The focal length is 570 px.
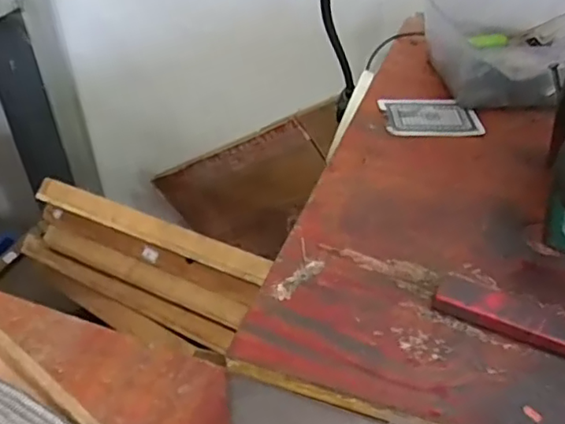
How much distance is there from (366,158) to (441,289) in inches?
5.86

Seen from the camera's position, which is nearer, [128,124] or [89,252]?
[89,252]

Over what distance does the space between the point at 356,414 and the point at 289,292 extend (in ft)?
0.271

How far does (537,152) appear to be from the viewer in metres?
0.463

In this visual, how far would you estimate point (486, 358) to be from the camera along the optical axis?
12.27 inches

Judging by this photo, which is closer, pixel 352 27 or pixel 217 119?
pixel 352 27

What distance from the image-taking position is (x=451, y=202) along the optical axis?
0.418 metres

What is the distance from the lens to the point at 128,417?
1.737 ft

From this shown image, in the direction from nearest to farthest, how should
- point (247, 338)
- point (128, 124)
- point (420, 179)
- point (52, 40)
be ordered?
point (247, 338) → point (420, 179) → point (52, 40) → point (128, 124)

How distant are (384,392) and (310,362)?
4.3 centimetres

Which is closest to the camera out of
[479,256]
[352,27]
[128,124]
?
[479,256]

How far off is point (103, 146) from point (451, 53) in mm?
701

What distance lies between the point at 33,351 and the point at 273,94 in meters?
0.441

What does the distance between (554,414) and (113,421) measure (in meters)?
0.388

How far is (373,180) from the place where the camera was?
16.98 inches

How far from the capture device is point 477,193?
427 millimetres

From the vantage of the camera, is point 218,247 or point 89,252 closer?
point 218,247

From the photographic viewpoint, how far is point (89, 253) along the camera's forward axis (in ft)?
2.440

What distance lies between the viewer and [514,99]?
50.8cm

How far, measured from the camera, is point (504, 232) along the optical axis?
0.393 meters

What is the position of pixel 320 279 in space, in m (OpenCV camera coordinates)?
(0.024, 0.042, 0.357)

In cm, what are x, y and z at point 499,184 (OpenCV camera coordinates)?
(17.1, -2.2, 43.6)

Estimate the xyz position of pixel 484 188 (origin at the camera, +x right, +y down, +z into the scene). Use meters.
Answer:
(0.157, -0.018, 0.433)
